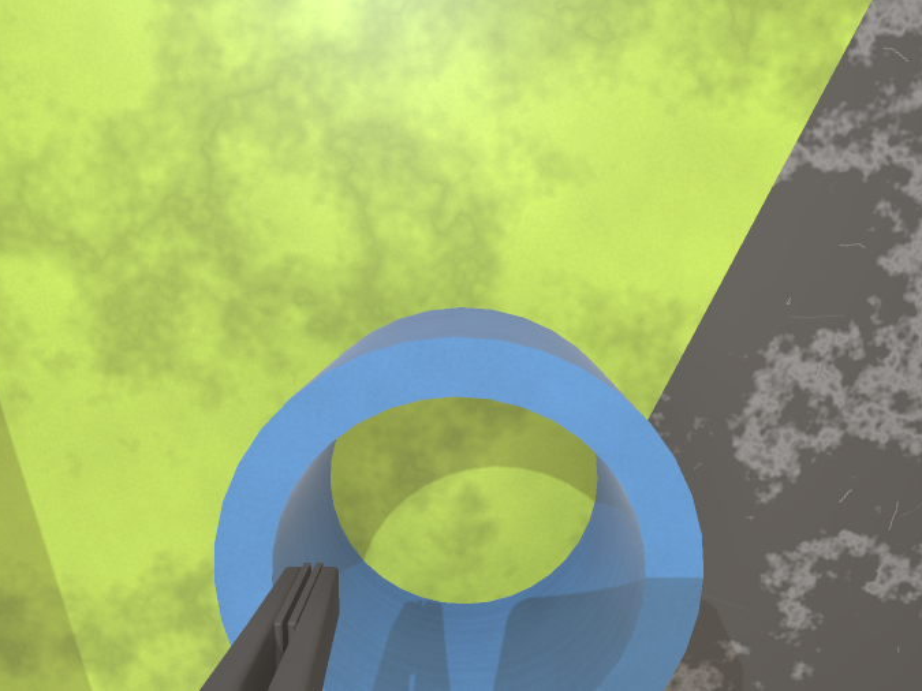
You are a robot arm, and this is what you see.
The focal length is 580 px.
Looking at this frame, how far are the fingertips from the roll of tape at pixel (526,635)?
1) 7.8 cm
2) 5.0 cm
1
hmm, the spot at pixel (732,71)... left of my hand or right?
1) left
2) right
2
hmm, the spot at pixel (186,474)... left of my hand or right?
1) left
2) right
1
